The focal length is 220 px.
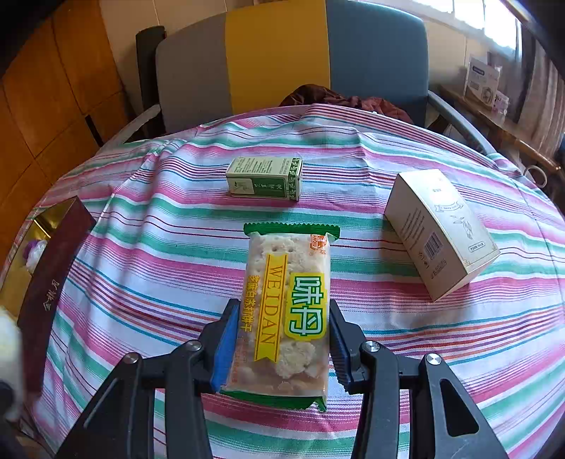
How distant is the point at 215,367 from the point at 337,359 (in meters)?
0.050

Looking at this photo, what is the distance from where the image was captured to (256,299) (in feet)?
0.359

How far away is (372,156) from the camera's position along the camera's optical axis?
237 millimetres

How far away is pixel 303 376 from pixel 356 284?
0.086m

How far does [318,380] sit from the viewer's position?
0.281 ft

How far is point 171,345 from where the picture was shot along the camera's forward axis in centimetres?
13.3

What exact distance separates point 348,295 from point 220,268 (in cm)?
10.1

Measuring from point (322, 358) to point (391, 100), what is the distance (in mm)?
829

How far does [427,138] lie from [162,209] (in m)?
0.402

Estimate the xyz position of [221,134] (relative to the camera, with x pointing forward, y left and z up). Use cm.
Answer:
(28.7, 9.1, 16.9)

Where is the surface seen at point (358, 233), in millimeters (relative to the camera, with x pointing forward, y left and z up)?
(180, -67, 11)

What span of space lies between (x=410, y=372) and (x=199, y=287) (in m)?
0.152

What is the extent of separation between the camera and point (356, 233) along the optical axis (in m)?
0.180

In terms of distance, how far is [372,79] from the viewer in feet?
1.752

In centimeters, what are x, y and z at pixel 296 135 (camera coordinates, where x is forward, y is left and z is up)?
(27.6, -2.1, 15.7)

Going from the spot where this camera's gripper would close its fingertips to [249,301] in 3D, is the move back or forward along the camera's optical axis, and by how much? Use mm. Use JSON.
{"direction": "back", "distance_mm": 20}

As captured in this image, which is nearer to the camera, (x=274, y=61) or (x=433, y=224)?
(x=433, y=224)

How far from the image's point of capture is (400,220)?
16.4 cm

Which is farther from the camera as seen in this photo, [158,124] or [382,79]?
[158,124]

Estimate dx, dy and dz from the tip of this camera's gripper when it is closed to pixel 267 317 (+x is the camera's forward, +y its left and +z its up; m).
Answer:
(-0.026, 0.008, 0.002)

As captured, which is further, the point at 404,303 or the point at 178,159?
the point at 178,159

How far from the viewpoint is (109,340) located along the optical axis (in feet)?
0.425

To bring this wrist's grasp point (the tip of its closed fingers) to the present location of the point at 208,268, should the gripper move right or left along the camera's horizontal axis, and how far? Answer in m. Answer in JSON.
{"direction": "left", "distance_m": 0.060}

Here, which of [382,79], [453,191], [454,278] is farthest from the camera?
[382,79]

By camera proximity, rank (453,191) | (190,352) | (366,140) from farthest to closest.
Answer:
(366,140) > (453,191) > (190,352)

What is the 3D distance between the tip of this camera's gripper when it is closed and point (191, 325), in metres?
0.071

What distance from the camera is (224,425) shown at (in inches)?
3.94
